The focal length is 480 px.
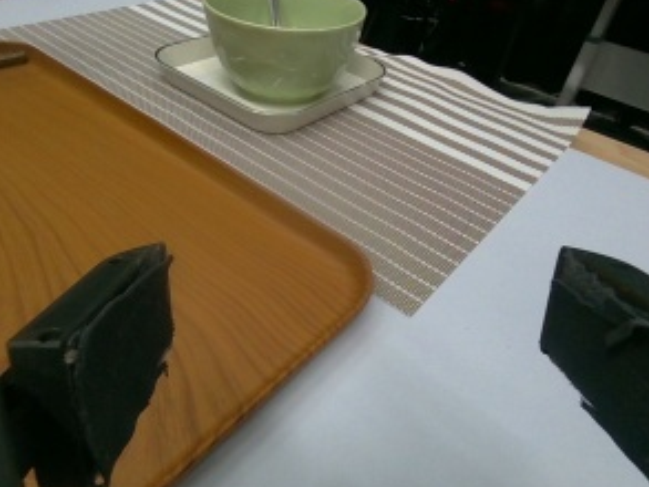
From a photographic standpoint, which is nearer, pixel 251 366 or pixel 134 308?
pixel 134 308

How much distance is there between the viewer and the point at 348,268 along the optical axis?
24.0 cm

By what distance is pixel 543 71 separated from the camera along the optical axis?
5.264 feet

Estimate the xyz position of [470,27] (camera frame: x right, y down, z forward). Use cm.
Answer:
(50.1, -74.2, 167.5)

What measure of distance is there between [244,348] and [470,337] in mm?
103

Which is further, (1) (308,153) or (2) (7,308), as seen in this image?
(1) (308,153)

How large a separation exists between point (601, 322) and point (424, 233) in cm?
20.0

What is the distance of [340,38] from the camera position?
32.3 centimetres

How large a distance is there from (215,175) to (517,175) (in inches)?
8.02

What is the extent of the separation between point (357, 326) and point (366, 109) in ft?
0.723

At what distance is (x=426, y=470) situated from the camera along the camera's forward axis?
0.572 ft

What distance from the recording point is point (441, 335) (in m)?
0.223

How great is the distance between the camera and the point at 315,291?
230mm

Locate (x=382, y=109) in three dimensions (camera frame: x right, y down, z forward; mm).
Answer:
(46, -107, 389)

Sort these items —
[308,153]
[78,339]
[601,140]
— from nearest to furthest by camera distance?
[78,339] < [308,153] < [601,140]

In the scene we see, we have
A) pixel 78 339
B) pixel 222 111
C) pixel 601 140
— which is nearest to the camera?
pixel 78 339

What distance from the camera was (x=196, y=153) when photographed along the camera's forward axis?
294 mm

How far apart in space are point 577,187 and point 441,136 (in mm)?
100

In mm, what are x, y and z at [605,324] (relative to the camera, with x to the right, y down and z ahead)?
(45, 13, 77)

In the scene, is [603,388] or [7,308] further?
[7,308]

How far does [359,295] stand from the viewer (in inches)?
8.76

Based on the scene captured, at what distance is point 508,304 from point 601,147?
0.229 m

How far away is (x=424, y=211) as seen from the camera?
0.959ft
